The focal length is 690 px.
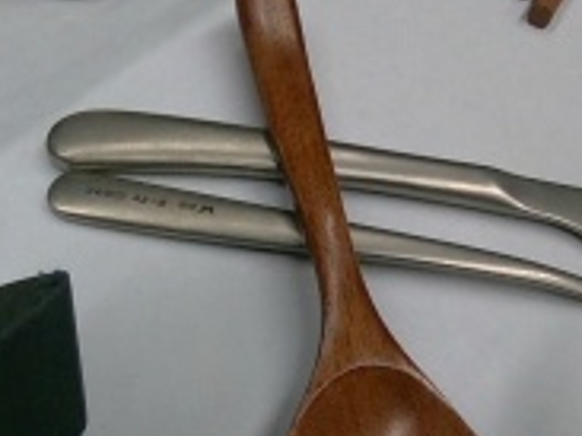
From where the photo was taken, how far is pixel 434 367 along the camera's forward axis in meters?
0.141

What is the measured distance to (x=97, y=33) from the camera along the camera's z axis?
20.3cm

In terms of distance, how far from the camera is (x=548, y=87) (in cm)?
20.0

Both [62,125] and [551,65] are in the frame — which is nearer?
[62,125]

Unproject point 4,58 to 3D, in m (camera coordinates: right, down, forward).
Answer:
(-0.076, -0.042, 0.194)

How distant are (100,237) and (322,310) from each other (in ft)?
0.182

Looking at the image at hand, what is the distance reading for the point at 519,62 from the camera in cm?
20.7

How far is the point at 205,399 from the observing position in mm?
135

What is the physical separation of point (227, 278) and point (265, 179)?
0.098 feet

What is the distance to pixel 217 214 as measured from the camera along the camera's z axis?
0.519 feet

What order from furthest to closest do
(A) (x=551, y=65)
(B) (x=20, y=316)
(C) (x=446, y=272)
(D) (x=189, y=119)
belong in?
(A) (x=551, y=65), (D) (x=189, y=119), (C) (x=446, y=272), (B) (x=20, y=316)

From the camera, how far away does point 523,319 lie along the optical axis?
0.487 ft

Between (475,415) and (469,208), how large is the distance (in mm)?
54

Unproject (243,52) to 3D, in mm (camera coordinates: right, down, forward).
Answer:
(-13, -47, 202)

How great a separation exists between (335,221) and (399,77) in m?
0.071

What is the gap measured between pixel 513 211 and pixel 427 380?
0.058 metres

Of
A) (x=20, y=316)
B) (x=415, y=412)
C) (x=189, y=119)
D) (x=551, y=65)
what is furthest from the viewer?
(x=551, y=65)

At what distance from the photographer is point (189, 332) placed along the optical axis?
14.4 cm

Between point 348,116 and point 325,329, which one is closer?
point 325,329

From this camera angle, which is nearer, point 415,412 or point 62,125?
point 415,412

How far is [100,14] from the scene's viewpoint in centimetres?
20.8

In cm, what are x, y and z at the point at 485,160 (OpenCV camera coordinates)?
(5.2, -1.5, 18.0)
